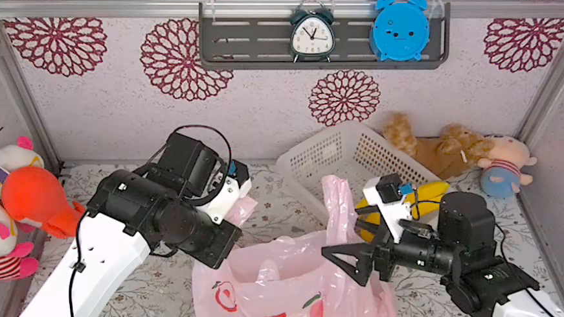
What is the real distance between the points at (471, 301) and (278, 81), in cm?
69.1
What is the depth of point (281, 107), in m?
1.17
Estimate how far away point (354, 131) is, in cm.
118.7
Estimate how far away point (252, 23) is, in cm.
95.8
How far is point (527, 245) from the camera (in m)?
1.08
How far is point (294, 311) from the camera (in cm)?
73.0
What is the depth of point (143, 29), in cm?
100.0
